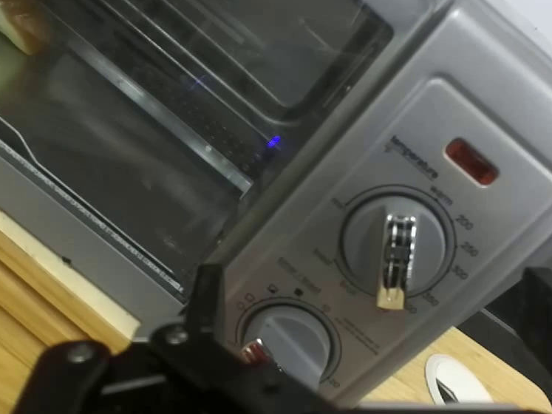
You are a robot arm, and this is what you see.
In camera coordinates, the surface at [108, 211] has a depth of 23.4 centimetres.
For the surface at [140, 76] versus the surface at [66, 184], the deeper object is the surface at [140, 76].
In terms of distance to the camera, between the surface at [37, 261] and the surface at [73, 409] the larger belongs to the surface at [37, 261].
The z-distance from the camera to the surface at [117, 344] is 23.2 centimetres.
The surface at [6, 387] sits 24.8 centimetres from the camera.
In the real scene, the surface at [37, 261] and the surface at [140, 76] are separated by 14.6 centimetres, point to point.
